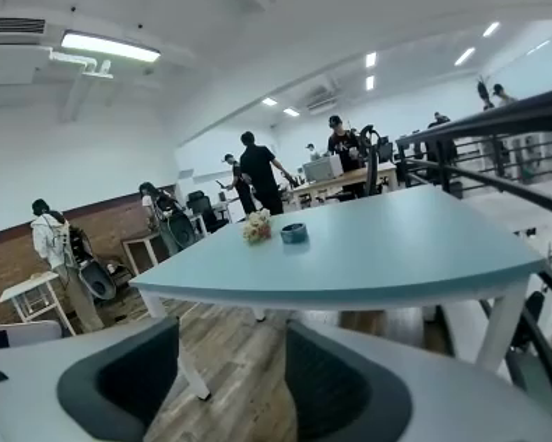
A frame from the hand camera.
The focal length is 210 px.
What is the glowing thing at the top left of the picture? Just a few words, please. a ceiling light
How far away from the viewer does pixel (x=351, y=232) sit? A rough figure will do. 2 ft
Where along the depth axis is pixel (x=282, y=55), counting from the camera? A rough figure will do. 8 ft
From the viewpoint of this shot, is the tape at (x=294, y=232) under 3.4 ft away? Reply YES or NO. YES
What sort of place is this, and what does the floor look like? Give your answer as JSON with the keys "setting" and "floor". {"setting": "large indoor workspace", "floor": "wood-look planks"}
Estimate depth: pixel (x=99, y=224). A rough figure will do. 8 ft
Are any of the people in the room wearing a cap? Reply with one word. Yes
